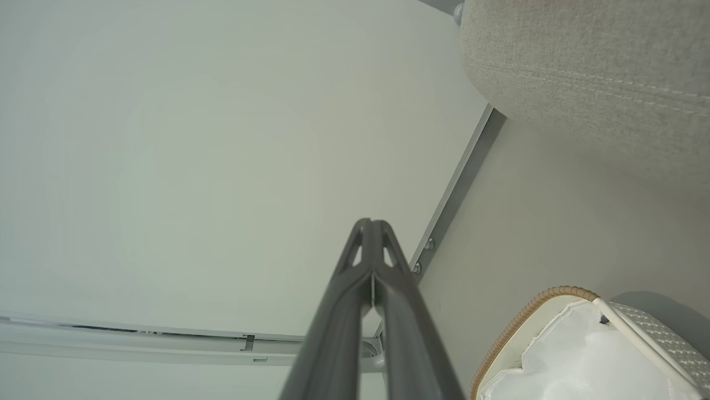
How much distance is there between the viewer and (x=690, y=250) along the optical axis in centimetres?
35.2

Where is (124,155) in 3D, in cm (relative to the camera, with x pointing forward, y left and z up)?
(63.0, 48.7, 9.4)

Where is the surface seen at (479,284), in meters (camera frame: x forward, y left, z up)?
(0.714, -0.310, -0.210)

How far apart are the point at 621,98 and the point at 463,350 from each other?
0.70 m

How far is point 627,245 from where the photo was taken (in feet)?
1.40

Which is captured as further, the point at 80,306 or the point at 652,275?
the point at 80,306

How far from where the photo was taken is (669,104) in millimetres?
146

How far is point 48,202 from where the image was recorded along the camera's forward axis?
0.64 metres

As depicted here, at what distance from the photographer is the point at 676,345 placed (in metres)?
0.29

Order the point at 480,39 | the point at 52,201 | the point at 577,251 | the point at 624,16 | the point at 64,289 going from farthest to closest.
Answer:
the point at 64,289
the point at 52,201
the point at 577,251
the point at 480,39
the point at 624,16

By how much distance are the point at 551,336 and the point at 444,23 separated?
0.60 m

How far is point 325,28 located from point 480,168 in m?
0.51

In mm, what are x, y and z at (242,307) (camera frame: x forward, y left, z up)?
(884, 347, -329)

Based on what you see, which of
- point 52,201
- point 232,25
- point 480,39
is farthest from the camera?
point 52,201

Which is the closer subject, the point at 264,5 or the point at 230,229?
the point at 264,5

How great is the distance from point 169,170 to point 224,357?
543 mm

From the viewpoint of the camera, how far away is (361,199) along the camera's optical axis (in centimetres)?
77.5

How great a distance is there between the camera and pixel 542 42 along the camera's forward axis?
226mm

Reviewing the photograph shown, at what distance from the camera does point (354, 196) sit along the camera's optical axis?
0.77 metres

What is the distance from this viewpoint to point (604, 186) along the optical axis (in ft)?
1.59

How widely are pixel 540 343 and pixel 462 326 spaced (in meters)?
0.34

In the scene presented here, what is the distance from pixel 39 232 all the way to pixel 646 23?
41.45 inches
